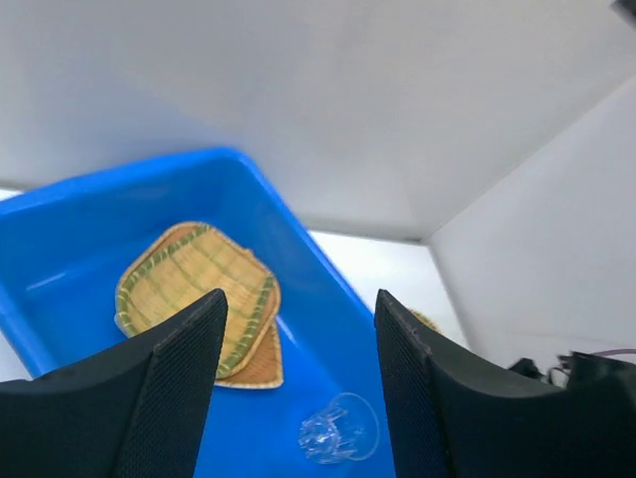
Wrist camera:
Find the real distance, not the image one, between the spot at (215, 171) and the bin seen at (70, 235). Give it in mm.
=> My estimate is 207 millimeters.
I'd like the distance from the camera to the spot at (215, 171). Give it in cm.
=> Looks like 60.7 centimeters.
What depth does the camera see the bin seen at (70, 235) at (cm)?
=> Approximately 49.4 centimeters.
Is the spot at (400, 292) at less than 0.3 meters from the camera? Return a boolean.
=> False
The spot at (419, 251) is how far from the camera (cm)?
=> Roughly 97.8 centimeters.
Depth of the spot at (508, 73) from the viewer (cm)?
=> I'd estimate 62.5 centimeters.
